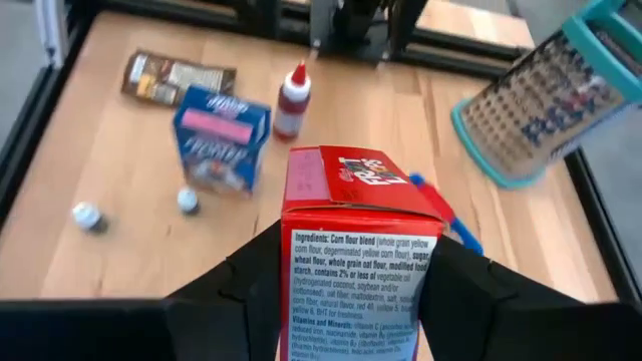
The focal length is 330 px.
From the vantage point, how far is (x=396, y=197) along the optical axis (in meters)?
0.09

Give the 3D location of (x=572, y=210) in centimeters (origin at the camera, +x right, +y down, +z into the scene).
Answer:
(37.4, 4.5, 47.9)

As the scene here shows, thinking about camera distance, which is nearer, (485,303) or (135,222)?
(485,303)

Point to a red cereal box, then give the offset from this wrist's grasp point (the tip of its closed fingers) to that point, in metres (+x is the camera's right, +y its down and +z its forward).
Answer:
(357,217), offset (-0.001, -0.009, -0.028)

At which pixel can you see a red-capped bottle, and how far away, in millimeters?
(292,100), 346 millimeters

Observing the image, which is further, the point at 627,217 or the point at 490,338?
the point at 627,217

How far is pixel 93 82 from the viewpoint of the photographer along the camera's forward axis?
390 mm

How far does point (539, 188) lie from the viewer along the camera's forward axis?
18.98 inches

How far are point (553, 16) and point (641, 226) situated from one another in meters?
1.68

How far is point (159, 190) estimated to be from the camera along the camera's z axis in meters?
0.35

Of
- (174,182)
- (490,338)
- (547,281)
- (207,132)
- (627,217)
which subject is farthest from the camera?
(627,217)

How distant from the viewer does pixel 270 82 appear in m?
0.45

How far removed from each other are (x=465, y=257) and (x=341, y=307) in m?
0.03

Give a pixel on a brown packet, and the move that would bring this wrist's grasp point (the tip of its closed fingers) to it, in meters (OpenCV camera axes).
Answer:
(177,74), offset (-0.188, -0.149, 0.295)

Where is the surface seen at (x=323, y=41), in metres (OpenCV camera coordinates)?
(0.006, -0.201, 0.474)

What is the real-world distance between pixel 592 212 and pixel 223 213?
20.46 inches

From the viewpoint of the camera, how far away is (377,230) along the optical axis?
0.267ft

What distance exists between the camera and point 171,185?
35.9 centimetres

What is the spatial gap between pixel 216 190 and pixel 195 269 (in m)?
0.09

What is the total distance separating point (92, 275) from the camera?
305mm
